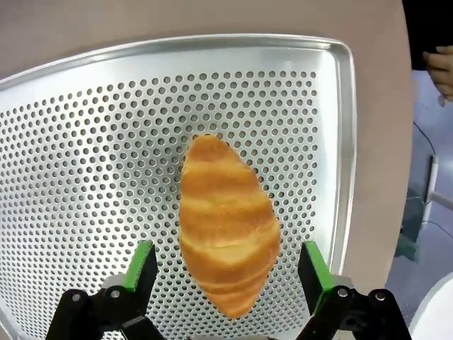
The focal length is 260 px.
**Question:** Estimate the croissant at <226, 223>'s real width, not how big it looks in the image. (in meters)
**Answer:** My estimate is 0.065 meters.

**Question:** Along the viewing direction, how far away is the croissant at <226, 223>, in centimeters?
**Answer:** About 14.7 centimeters.

